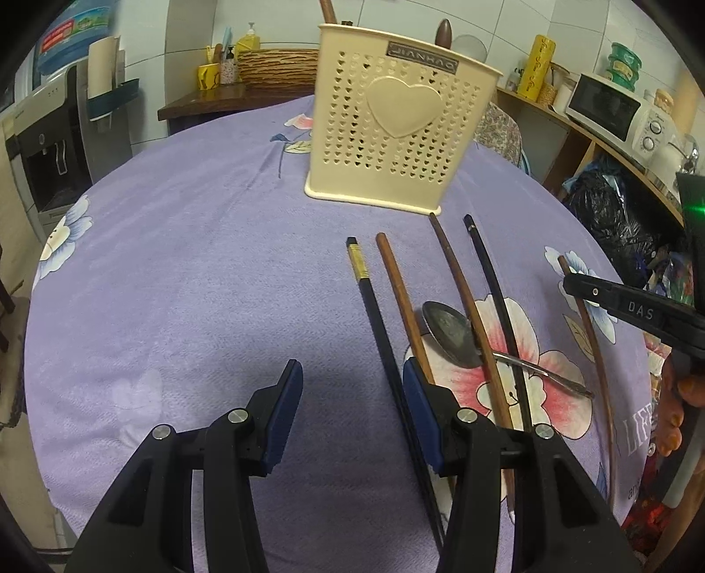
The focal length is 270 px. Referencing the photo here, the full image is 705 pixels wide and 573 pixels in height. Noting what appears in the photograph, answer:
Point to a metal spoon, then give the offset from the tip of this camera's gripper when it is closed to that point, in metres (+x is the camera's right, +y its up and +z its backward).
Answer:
[450,333], offset (0.058, 0.012, -0.022)

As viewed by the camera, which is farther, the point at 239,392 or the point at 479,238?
the point at 479,238

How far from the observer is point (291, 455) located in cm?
10.6

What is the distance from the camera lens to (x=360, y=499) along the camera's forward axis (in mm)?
97

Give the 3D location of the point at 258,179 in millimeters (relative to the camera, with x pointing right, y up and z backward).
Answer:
(-93, 115, -238)

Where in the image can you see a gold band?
[358, 262]

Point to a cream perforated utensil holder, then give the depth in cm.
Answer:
(396, 128), 17.9 cm

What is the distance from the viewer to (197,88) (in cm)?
65.6

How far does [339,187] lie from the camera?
0.746ft

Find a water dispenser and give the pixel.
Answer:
(48, 145)

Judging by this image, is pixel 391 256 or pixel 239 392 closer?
pixel 239 392

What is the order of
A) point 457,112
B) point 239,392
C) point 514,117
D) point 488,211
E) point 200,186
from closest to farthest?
point 239,392 < point 457,112 < point 200,186 < point 488,211 < point 514,117

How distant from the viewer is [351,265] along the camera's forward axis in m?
0.186

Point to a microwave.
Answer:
(612, 112)

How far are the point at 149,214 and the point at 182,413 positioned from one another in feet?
0.601

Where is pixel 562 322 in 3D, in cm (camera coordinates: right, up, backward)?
(19.0, -2.5, -19.1)

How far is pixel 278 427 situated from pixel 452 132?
0.744 ft

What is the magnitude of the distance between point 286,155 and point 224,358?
245mm

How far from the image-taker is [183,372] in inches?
4.61

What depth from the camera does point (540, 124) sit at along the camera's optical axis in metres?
0.845

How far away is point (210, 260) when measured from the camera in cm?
16.6

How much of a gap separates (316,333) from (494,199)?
11.88 inches
